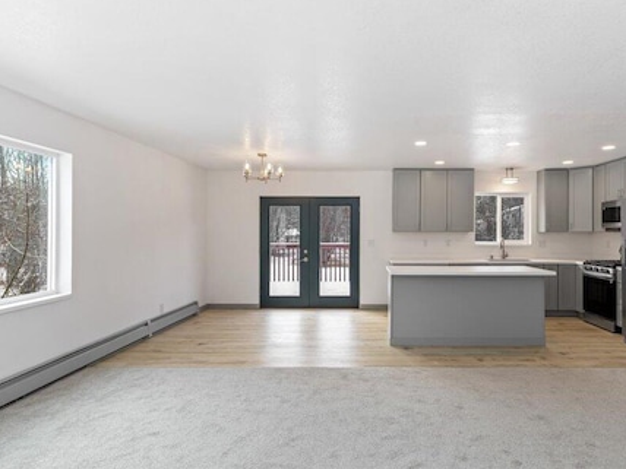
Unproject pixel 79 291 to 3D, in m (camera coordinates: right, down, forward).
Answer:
(-2.29, 0.57, 4.68)

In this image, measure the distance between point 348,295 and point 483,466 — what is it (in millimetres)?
5433

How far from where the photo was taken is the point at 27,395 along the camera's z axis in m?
3.97

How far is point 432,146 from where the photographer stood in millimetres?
5593

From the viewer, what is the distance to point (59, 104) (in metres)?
4.18

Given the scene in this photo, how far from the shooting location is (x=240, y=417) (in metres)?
3.36

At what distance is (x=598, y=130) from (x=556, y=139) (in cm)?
52

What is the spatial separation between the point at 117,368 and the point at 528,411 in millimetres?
3877

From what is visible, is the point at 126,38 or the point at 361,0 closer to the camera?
the point at 361,0

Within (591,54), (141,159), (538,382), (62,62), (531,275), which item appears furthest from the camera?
(141,159)

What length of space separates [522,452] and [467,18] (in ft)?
8.45

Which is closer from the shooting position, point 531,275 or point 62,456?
point 62,456

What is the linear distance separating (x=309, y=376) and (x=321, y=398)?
0.59 metres

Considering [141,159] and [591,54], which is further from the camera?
[141,159]

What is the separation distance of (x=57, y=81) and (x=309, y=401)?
10.3 ft

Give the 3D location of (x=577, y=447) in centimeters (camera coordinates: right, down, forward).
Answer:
(169, 136, 264)

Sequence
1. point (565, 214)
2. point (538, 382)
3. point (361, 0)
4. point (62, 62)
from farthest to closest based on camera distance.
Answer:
1. point (565, 214)
2. point (538, 382)
3. point (62, 62)
4. point (361, 0)

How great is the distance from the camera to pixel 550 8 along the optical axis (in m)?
2.05

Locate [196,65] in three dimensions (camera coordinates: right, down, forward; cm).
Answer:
(-77, -115, 308)

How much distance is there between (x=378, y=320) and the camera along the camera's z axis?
6801mm

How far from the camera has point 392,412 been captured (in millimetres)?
3323

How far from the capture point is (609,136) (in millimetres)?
4682

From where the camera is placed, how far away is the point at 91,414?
11.5 ft
